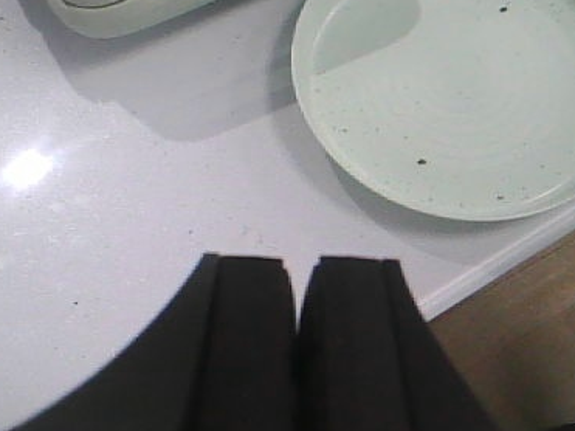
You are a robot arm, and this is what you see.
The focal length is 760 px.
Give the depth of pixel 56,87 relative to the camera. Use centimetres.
41.9 cm

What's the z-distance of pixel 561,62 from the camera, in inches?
16.3 in

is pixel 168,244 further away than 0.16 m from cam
yes

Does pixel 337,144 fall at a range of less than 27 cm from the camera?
no

